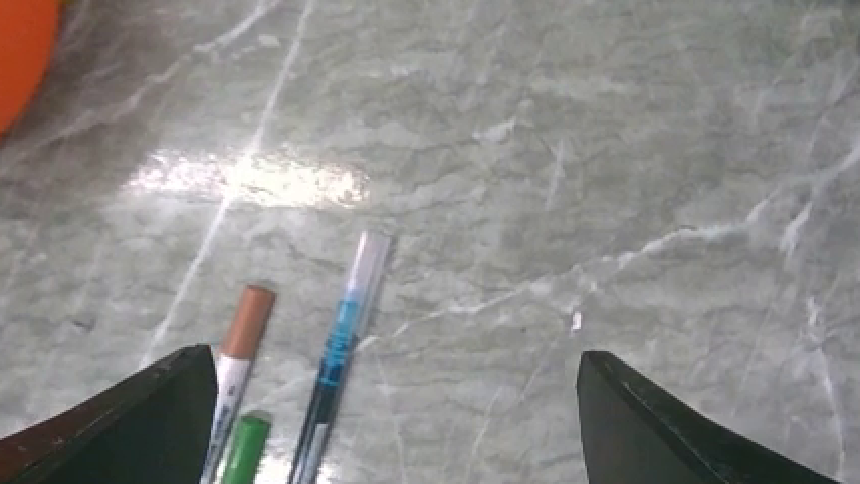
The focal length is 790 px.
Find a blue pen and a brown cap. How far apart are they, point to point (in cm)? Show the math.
Blue pen: pixel (374, 244), depth ≈ 32.6 cm
Brown cap: pixel (240, 344), depth ≈ 33.0 cm
Gap in the image plane ≈ 7.0 cm
Depth gap = 33.0 - 32.6 = 0.4 cm
Straight-line distance = sqrt(gap in the image plane^2 + depth gap^2) = sqrt(7.0^2 + 0.4^2) = 7.0 cm
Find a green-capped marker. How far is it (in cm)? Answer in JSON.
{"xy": [250, 434], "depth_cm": 33.2}
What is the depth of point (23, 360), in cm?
35.3
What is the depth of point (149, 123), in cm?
34.5
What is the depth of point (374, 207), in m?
0.331
